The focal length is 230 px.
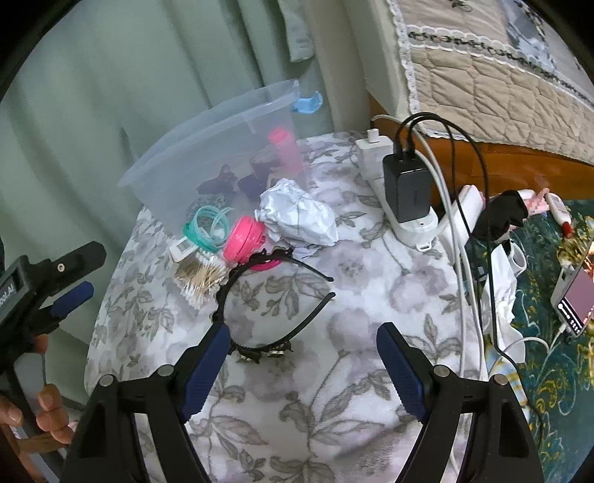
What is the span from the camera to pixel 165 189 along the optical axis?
0.278 meters

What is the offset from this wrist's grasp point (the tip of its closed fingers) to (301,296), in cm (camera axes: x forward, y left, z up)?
(11.1, 0.0, -0.1)

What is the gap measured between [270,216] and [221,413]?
0.208 m

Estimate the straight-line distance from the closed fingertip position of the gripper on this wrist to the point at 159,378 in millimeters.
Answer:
85

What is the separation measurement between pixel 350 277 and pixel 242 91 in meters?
0.404

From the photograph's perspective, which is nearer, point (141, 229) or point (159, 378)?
point (159, 378)

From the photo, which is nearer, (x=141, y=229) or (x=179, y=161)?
(x=179, y=161)

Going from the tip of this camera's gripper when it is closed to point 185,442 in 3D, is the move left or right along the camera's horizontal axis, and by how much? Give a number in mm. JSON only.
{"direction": "left", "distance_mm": 32}

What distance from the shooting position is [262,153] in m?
0.247

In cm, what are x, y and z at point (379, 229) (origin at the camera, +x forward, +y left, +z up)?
(26.3, -9.6, 3.9)

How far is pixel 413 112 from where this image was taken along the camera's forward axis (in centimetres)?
22.8

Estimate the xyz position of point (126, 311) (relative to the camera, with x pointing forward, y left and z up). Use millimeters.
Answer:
(321, 318, -92)

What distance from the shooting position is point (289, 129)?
0.232 metres

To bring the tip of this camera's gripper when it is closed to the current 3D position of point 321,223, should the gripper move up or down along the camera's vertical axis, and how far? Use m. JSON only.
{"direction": "up", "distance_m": 0.073}

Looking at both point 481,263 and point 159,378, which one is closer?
point 159,378

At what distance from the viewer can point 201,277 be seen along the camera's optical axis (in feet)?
0.902

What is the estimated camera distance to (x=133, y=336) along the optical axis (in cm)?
28.1

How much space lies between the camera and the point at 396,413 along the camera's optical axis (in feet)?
0.472

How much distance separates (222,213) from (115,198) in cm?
43.4

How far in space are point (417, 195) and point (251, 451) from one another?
293 millimetres

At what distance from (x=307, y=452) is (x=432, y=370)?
0.490 ft

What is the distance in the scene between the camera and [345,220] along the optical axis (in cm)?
28.7

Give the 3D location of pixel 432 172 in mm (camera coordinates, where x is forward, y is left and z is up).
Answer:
(170, -120, 81)

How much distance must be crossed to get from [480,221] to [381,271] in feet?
0.735

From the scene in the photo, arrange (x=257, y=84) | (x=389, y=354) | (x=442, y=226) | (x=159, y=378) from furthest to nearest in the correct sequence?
(x=257, y=84), (x=442, y=226), (x=389, y=354), (x=159, y=378)

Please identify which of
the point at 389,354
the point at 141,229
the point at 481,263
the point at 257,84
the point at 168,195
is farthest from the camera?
the point at 141,229

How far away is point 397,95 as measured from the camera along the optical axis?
0.224 meters
